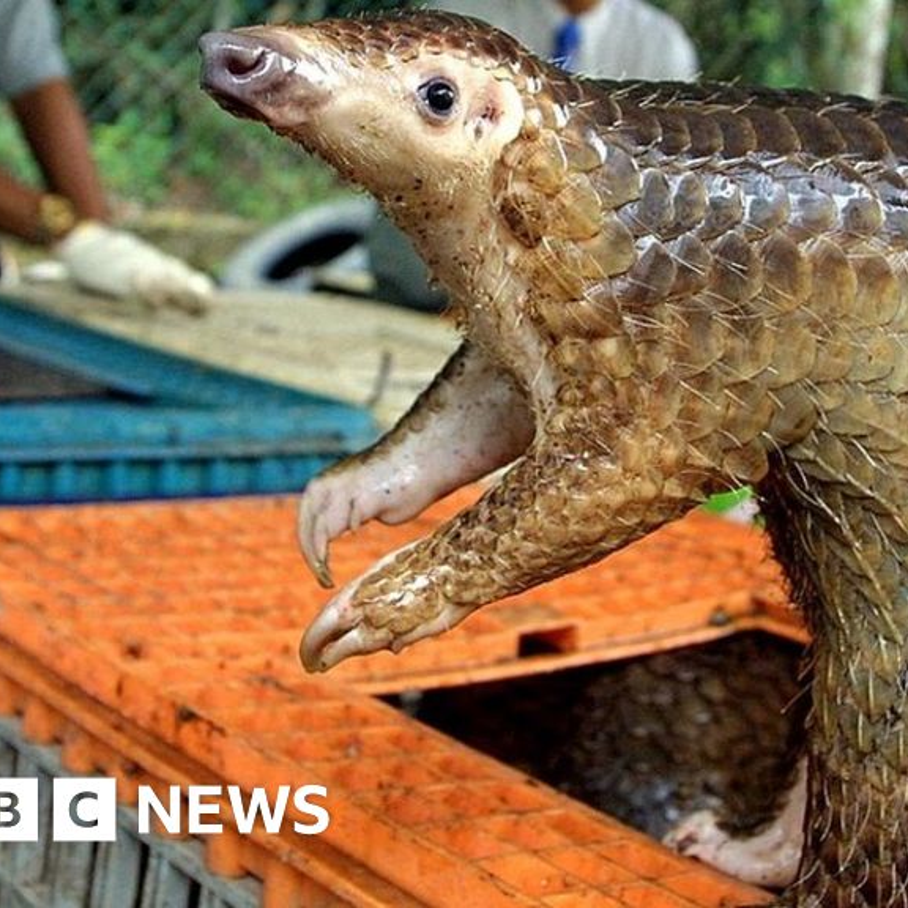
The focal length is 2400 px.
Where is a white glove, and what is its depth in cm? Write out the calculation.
Pixel: (131, 268)
Endpoints: (59, 243), (210, 298)
Span in the image = √((210 − 59)² + (298 − 243)²) = 161 px
Actual span ≈ 18.0 cm
Depth = focal length × actual span / span in the image = 2400 × 18.0 / 161 = 268.3 cm
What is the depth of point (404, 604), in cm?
117.3
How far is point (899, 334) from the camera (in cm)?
114.7
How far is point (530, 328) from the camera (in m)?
1.165
